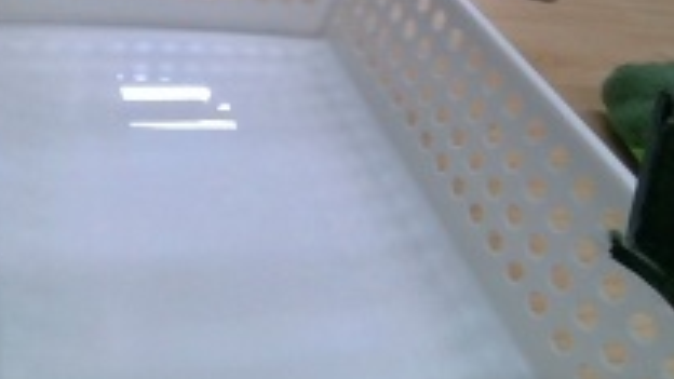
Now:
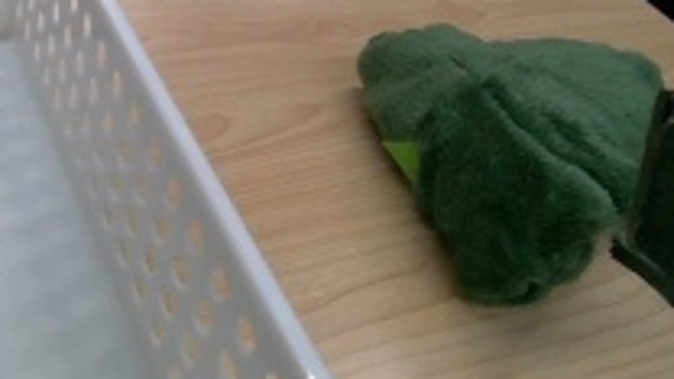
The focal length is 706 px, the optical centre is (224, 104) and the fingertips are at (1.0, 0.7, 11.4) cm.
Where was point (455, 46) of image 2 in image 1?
out of view
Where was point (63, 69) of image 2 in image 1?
[397, 60]
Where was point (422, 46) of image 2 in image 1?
[671, 74]
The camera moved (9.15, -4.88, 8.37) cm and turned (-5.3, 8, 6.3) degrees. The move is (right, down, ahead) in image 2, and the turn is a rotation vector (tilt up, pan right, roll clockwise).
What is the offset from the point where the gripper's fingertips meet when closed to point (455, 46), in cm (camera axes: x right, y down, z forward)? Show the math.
Same point in image 1: out of view, so can't triangulate
Estimated depth ≈ 31.1 cm
Right of the camera = (x − centre x) × depth / focal length = (455 − 224) × 31.1 / 706 = 10.2 cm
Down from the camera = (y − centre y) × depth / focal length = (46 − 104) × 31.1 / 706 = -2.6 cm
Offset = (right, down, depth) − fingertips = (10.2, -2.6, 31.1) − (1.0, 0.7, 11.4) = (9.2, -3.3, 19.7) cm
Between the fingers? no
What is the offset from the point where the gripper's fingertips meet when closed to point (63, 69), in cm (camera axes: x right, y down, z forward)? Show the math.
Same point in image 1: (397, 60)
Lens distortion: small
With the camera's turn undone = (397, 60) rotated by (5.3, -8, -6.3) degrees = (287, -17)
Shift in x = 287 − 63 = 224 px
Pixels from centre = 287 − 224 = 63 px
Depth = (focal length × move right − pixels from centre × move ahead) / shift = (706 × 9.15 − 63 × 8.37) / 224 = (6459.9 − 527.31) / 224 = 5932.59 / 224 = 26.5 cm
Right of the camera = (x − centre x) × depth / focal length = (63 − 224) × 26.5 / 706 = -6.0 cm
Down from the camera = (y − centre y) × depth / focal length = (69 − 104) × 26.5 / 706 = -1.3 cm
Offset = (right, down, depth) − fingertips = (-6.0, -1.3, 26.5) − (1.0, 0.7, 11.4) = (-7.0, -2.0, 15.1) cm
Between the fingers? no
